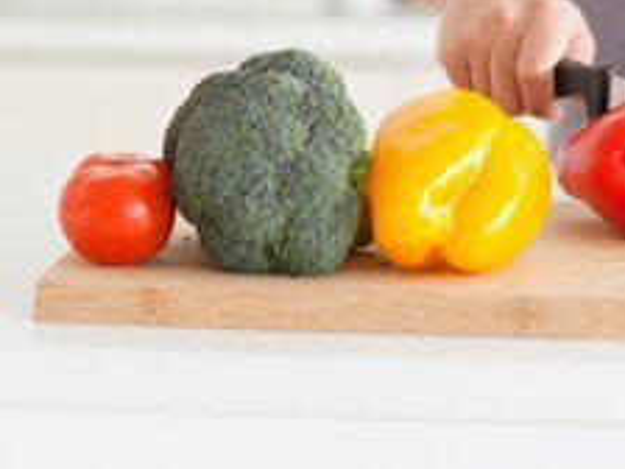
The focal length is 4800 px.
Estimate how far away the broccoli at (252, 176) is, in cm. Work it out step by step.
Edge pixels: (266, 52), (266, 276)
Actual size ≈ 10.7 cm
Apparent size = 276 - 52 = 224 px
Distance from the camera = focal length · actual size / apparent size = 4800 · 10.7 / 224 = 229.3 cm
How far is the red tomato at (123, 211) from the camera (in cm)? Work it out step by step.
Edge pixels: (57, 211), (175, 211)
Actual size ≈ 5.7 cm
Apparent size = 175 - 57 = 118 px
Distance from the camera = focal length · actual size / apparent size = 4800 · 5.7 / 118 = 231.9 cm
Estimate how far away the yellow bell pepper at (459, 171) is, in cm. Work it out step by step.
Edge pixels: (366, 186), (553, 186)
Actual size ≈ 9.0 cm
Apparent size = 553 - 366 = 187 px
Distance from the camera = focal length · actual size / apparent size = 4800 · 9.0 / 187 = 231.0 cm
